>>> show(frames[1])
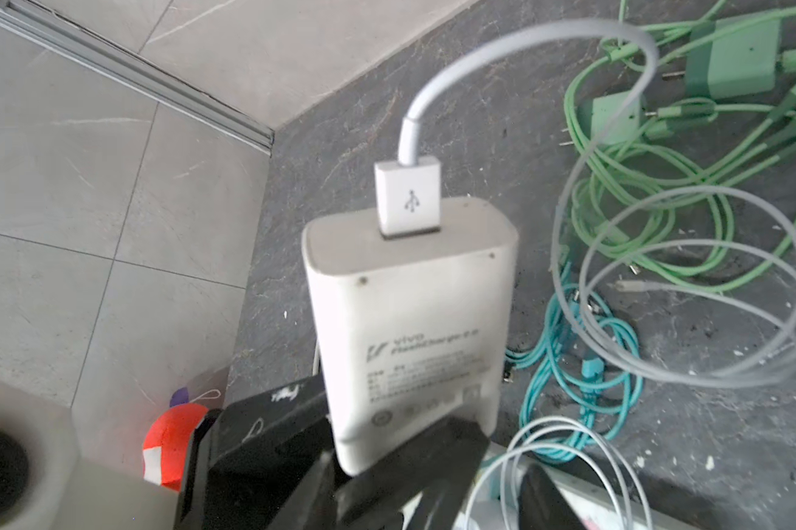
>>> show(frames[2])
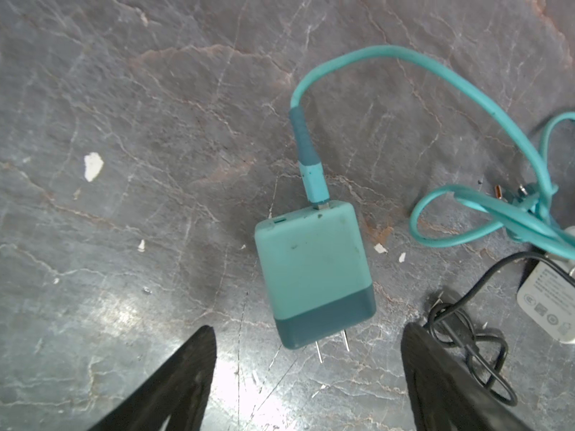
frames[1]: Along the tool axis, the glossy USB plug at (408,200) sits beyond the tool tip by 1.9 cm.
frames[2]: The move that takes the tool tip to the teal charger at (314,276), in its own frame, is 0.2 cm to the right, 2.4 cm up and 0.9 cm forward.
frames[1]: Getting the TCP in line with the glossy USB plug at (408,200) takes 0.3 cm to the left and 5.7 cm up.
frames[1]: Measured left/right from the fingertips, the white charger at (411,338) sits 0.2 cm to the left.
